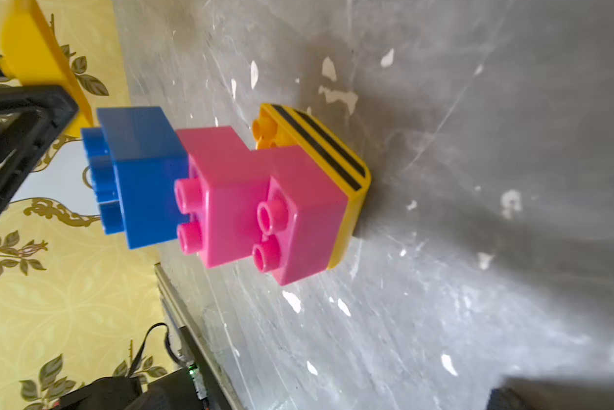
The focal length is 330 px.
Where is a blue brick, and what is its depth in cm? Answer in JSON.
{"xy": [136, 154], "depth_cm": 9.7}
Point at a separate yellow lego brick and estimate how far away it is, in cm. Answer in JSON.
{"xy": [32, 60], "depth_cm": 15.7}
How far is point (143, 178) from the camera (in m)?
0.099
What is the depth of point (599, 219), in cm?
7.1
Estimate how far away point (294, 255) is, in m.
0.108
